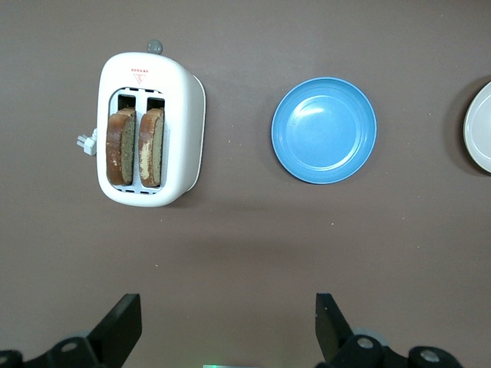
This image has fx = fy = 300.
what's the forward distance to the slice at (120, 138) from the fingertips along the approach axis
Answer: Approx. 22.4cm.
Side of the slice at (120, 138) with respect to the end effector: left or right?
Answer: For the slice at (120, 138), it's left.
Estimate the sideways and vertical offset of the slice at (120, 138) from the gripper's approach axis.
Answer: Move the gripper 15.4cm to the left and 10.6cm up.
